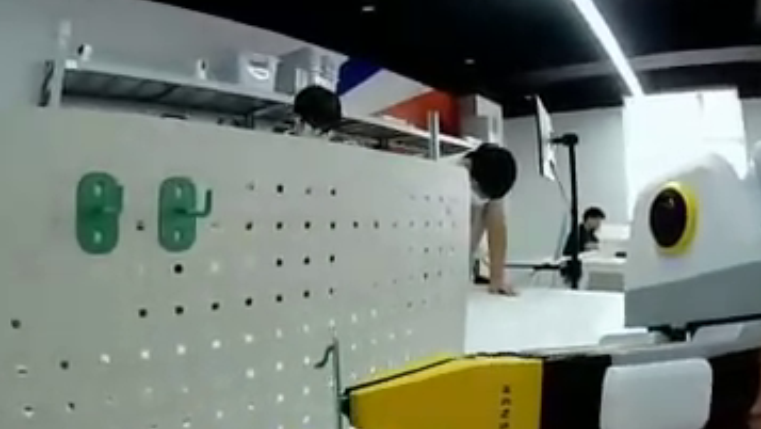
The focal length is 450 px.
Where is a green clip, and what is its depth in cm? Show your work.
Location: (180, 214)
Endpoints: (185, 178), (185, 250)
Size in pixels = 250 - 178 = 72 px
Real size ≈ 4.4 cm
Distance = focal length · real size / size in pixels = 450 · 4.4 / 72 = 27.5 cm
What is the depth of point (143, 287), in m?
0.249
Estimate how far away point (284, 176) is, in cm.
32.0
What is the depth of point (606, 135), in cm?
471.9
